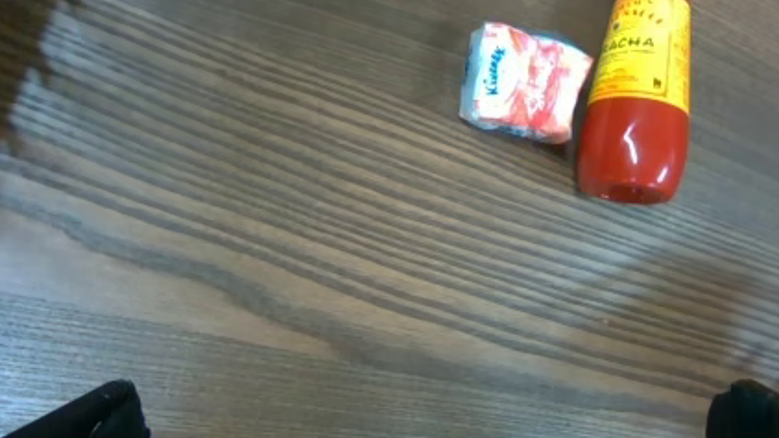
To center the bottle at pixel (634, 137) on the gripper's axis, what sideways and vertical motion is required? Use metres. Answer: 0.111m to the right / 0.043m down.
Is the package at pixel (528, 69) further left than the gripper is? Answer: No.
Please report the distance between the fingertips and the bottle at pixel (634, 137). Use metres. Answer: 0.273m.
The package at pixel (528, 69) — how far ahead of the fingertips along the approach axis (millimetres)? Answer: 263mm.
